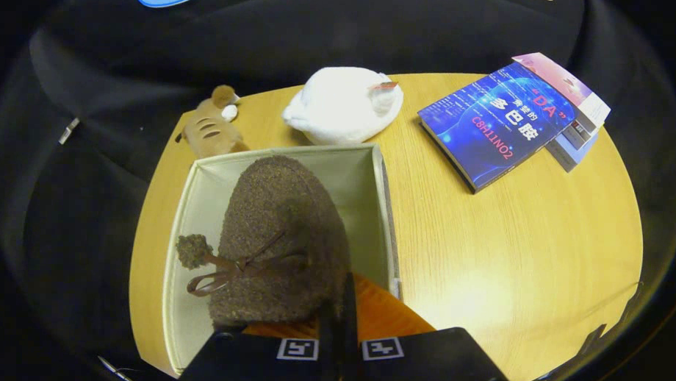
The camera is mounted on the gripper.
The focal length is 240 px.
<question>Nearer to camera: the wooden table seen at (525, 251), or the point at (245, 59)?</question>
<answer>The wooden table seen at (525, 251).</answer>
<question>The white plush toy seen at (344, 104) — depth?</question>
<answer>31.1 cm.</answer>
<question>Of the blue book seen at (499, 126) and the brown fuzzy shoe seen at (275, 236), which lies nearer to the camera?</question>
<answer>The brown fuzzy shoe.</answer>
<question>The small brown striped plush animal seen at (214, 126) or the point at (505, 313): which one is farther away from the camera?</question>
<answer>The small brown striped plush animal seen at (214, 126).</answer>
